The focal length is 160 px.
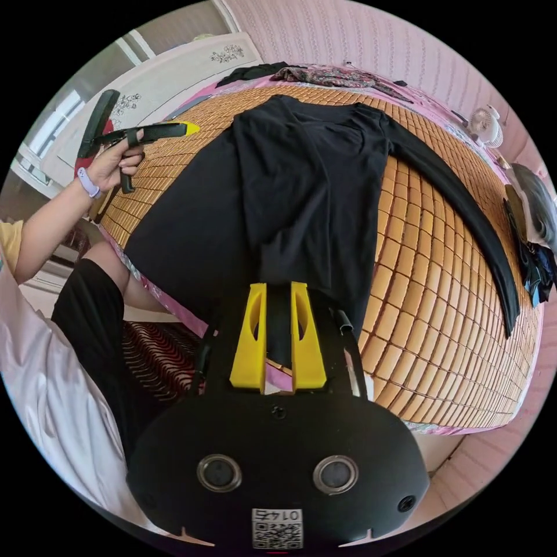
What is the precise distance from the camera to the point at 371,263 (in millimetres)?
152

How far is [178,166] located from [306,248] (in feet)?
1.14

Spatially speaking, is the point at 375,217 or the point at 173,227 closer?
the point at 375,217

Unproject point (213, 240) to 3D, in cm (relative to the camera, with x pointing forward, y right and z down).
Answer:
(18.5, -8.1, -5.4)

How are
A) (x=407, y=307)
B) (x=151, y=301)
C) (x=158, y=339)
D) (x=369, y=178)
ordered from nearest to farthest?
(x=407, y=307) < (x=369, y=178) < (x=158, y=339) < (x=151, y=301)

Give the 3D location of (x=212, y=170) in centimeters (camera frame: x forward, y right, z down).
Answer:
(21.6, -10.9, -18.7)

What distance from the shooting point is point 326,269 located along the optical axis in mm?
156

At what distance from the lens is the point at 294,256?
0.537 feet

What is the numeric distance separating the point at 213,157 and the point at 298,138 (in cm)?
15.1

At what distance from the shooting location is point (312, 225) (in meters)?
0.17

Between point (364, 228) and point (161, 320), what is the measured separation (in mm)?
541

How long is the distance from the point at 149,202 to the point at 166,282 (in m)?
0.22

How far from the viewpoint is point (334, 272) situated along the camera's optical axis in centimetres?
15.8

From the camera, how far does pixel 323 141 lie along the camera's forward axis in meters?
0.19

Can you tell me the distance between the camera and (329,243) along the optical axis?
162 millimetres

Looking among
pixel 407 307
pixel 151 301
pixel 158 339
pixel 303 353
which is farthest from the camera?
pixel 151 301

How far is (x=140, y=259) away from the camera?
0.654ft

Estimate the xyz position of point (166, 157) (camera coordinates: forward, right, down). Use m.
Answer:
(0.290, -0.300, -0.338)

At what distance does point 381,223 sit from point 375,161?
4.53 inches

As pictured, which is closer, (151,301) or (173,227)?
(173,227)

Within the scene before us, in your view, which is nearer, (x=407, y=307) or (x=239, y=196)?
(x=407, y=307)

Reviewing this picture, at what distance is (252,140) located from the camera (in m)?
0.21

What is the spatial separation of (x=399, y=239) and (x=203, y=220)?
24.7cm
